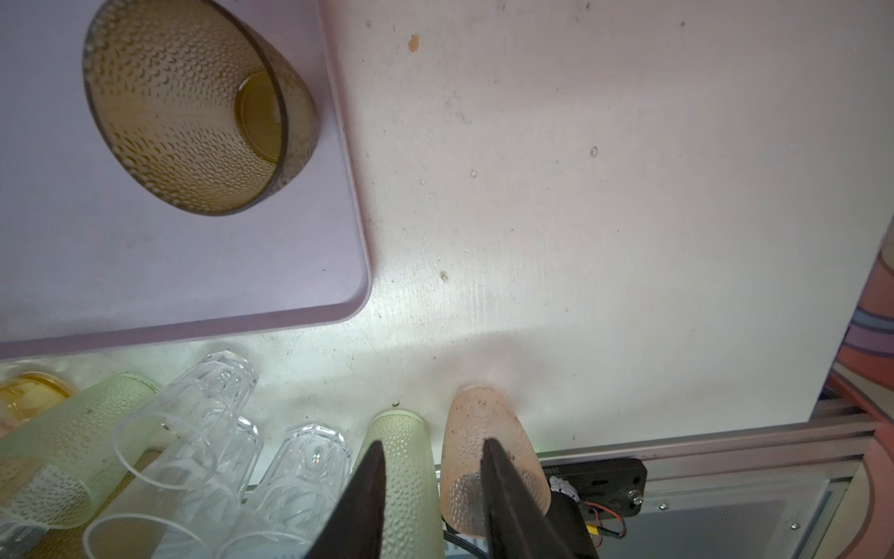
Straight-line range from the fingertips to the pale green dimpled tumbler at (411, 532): 13.5 centimetres.
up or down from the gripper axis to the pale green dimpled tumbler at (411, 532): Down.
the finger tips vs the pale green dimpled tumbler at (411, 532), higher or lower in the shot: Higher.
